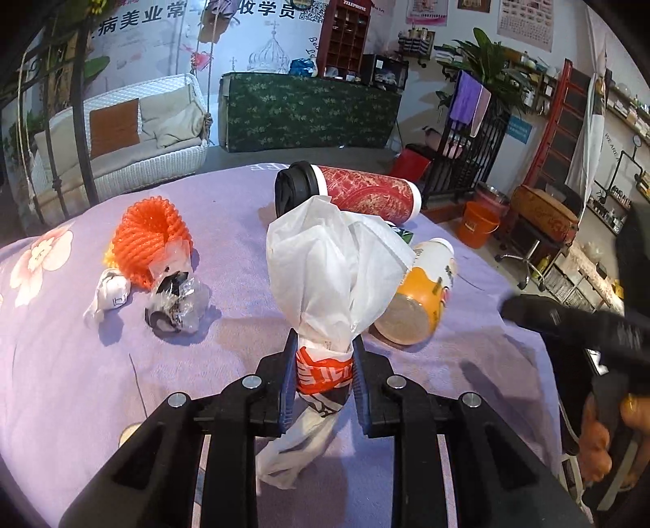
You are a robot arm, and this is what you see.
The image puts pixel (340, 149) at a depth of 233.4 centimeters.
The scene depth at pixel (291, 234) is 11.3 centimeters.
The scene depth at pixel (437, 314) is 17.5 centimeters.
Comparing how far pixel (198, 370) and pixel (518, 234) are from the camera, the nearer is pixel (198, 370).
